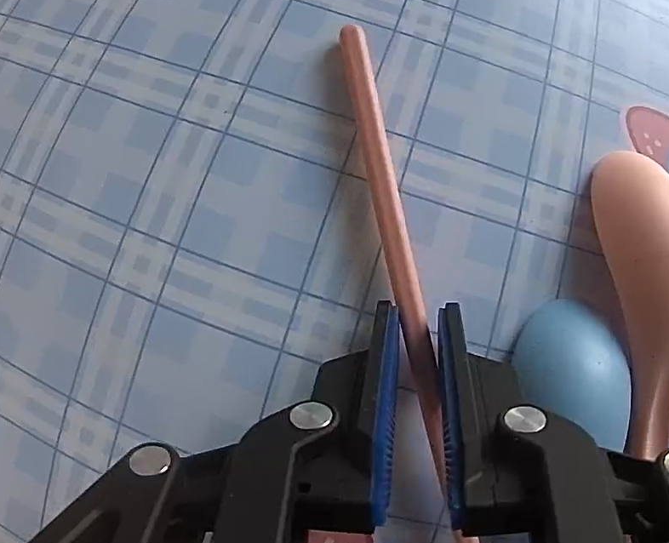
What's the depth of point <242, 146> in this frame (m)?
0.141 meters.
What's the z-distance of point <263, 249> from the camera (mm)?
136 millimeters.
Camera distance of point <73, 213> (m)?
0.136 meters.
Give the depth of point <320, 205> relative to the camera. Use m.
0.139 meters.
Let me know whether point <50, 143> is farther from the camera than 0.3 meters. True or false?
False.
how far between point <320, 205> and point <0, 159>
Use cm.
10.4 centimeters.
